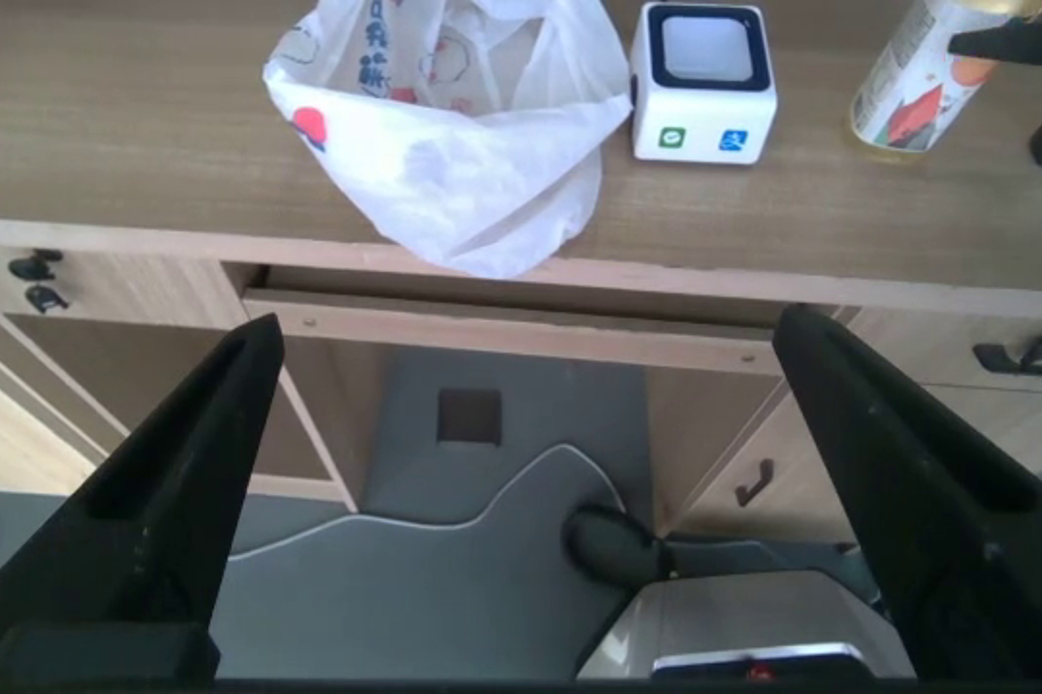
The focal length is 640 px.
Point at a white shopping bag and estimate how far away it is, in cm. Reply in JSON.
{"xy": [460, 135], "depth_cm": 39.3}
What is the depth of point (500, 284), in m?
0.55
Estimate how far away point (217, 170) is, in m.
0.50
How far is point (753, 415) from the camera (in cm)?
67.7
